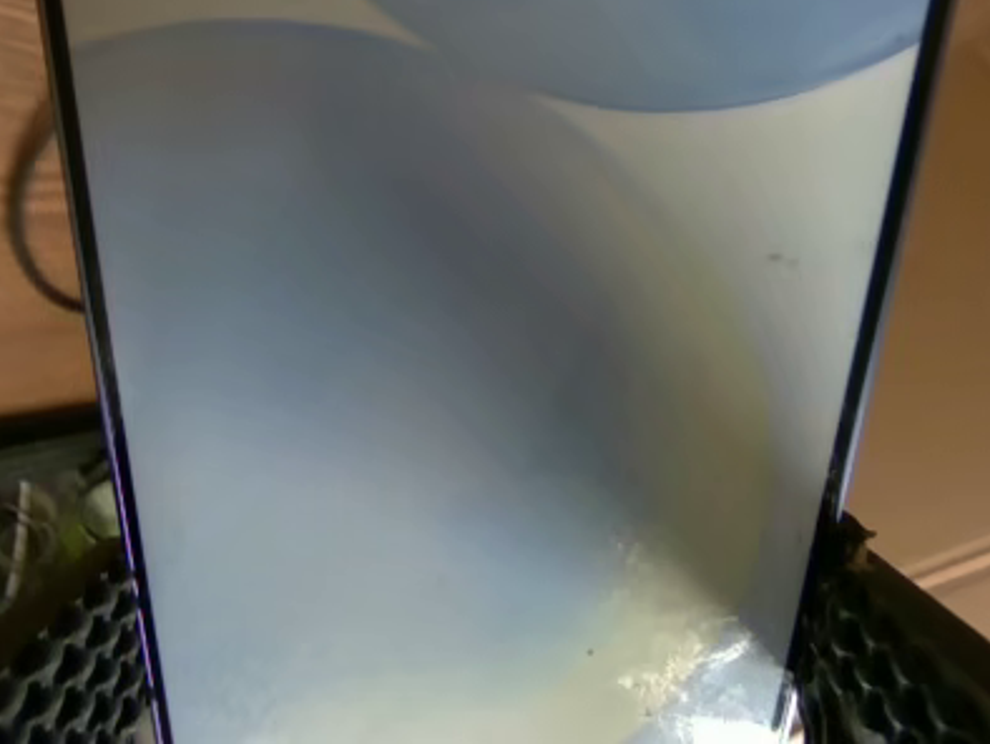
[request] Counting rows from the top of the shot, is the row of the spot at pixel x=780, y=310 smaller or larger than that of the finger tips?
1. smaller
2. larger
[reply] 1
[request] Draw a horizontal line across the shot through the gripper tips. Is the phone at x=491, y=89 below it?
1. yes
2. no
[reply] 2
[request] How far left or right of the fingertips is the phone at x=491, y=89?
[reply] 0.2 inches right
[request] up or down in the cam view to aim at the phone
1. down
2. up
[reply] 2
